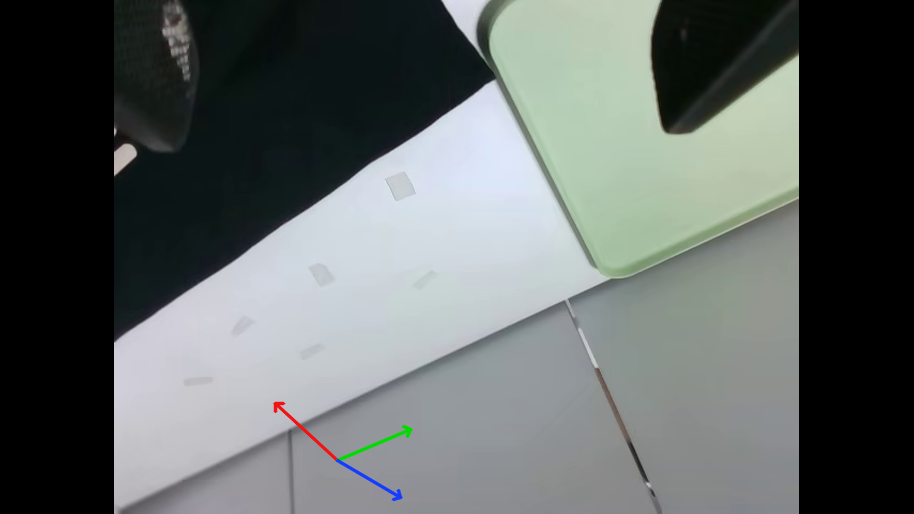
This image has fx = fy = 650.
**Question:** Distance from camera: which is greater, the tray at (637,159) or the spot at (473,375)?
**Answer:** spot at (473,375)

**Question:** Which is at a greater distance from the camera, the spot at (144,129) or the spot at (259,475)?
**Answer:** spot at (259,475)

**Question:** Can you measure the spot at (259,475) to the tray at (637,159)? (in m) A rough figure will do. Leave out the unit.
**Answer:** 0.61

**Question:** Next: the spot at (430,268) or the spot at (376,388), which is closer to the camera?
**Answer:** spot at (430,268)

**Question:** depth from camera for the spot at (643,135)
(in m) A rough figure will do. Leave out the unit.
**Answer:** 0.60

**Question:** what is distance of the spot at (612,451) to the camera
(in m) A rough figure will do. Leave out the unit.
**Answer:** 0.64

